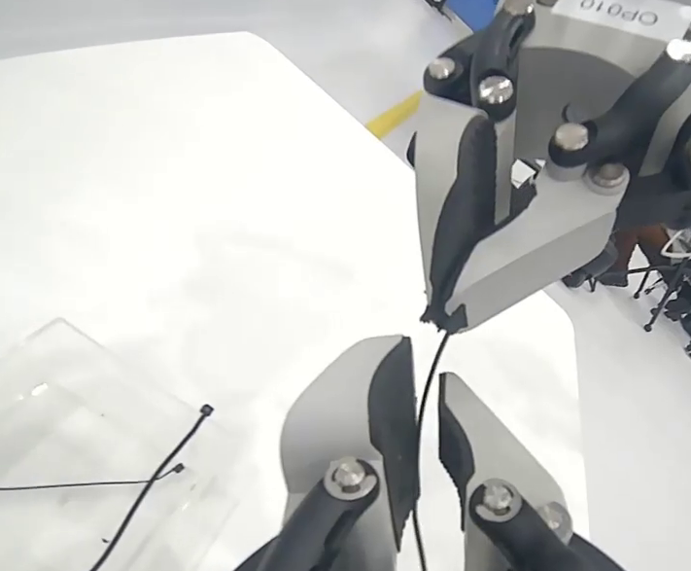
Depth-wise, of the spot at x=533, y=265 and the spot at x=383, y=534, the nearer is the spot at x=383, y=534.
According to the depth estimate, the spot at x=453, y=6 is 4446mm from the camera.
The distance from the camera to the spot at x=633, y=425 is 2137mm.
